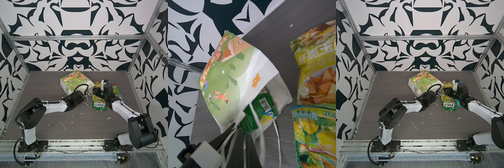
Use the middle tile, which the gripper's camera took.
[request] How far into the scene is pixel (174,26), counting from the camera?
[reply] 17.3 inches
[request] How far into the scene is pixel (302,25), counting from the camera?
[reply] 9.8 inches
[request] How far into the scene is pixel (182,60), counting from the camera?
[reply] 26.7 inches
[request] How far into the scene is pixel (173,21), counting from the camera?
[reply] 16.4 inches
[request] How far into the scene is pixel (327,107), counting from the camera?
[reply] 6.2 inches
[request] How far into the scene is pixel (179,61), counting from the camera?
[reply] 27.2 inches
